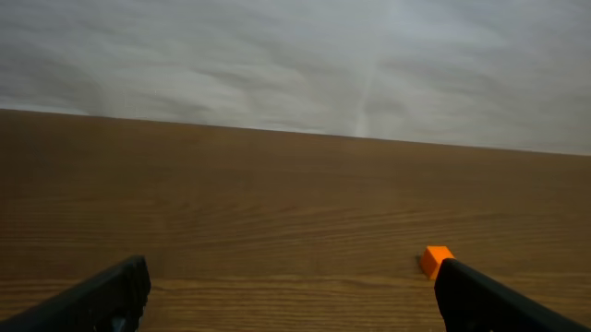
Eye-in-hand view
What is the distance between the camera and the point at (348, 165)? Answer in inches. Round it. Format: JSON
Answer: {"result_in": 22}
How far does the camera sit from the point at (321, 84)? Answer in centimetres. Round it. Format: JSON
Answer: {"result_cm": 60}
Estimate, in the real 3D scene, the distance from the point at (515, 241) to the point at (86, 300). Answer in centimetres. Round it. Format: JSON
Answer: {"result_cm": 52}
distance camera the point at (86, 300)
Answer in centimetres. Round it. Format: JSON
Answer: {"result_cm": 7}
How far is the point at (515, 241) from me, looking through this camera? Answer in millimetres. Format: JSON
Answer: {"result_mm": 422}
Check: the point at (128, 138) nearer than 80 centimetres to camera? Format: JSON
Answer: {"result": true}
